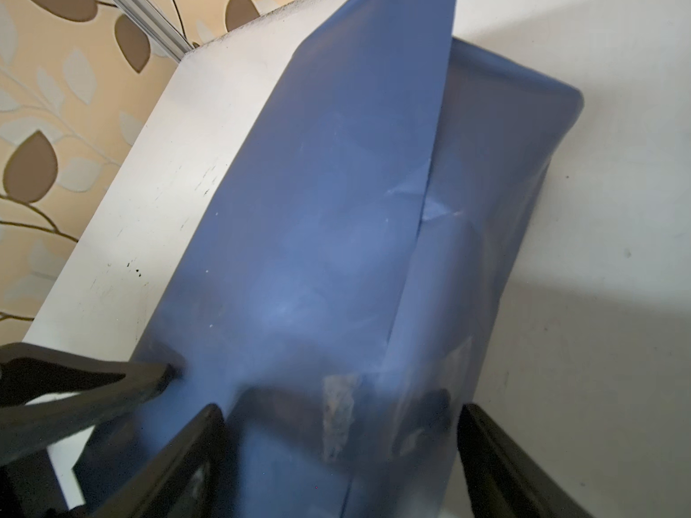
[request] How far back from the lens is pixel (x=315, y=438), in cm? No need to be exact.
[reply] Looks like 8 cm.
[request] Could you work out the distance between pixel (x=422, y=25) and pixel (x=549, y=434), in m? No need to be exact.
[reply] Straight line: 0.15 m.
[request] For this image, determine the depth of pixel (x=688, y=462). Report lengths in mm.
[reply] Pixel (x=688, y=462) sits about 95 mm away.
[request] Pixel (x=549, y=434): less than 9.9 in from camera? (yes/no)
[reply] yes
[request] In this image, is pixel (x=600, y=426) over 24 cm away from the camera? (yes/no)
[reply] no
